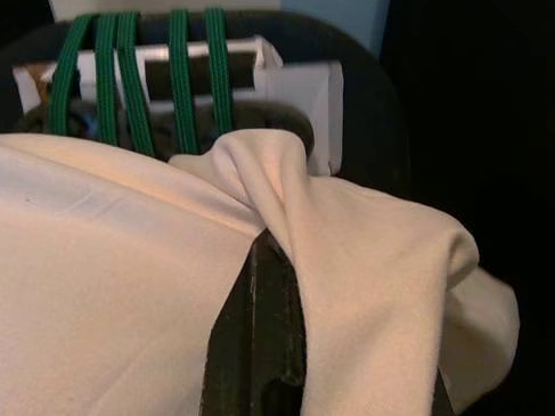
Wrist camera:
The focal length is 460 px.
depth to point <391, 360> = 6.7 centimeters
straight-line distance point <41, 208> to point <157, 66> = 25.2 centimeters
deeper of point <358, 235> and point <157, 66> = Point <157, 66>
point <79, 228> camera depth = 10.9 centimeters
